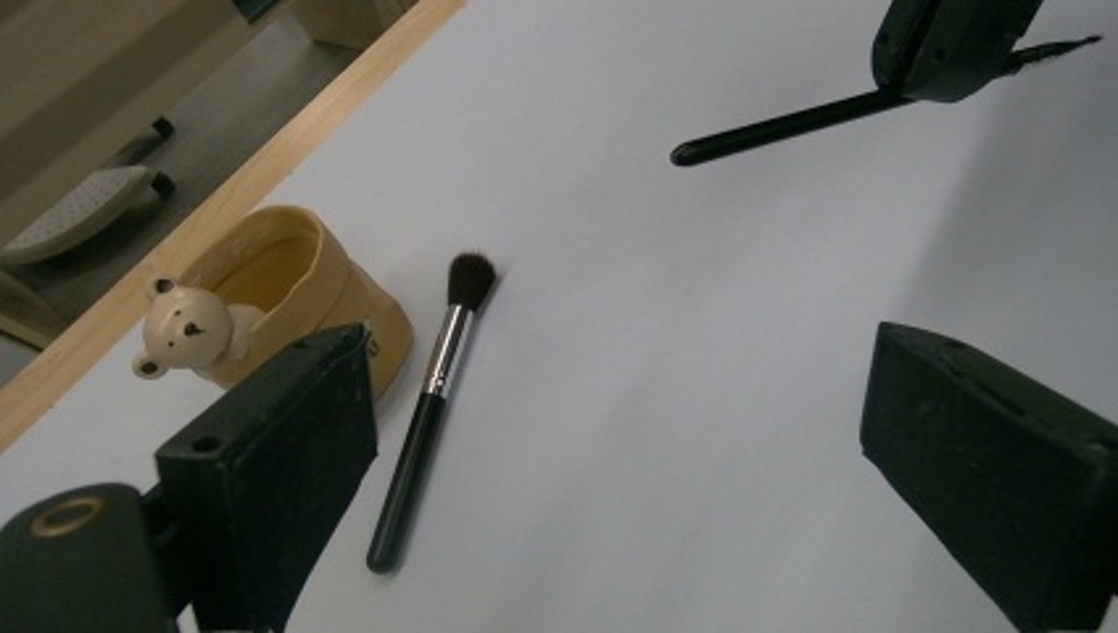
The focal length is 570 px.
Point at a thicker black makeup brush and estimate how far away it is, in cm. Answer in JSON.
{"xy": [470, 270], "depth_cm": 27.8}
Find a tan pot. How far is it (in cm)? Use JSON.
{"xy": [278, 267], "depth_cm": 26.4}
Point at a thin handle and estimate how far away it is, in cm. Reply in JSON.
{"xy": [396, 512], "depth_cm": 22.8}
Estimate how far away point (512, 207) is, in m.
0.318
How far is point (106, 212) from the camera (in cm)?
153.1
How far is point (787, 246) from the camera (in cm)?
25.3
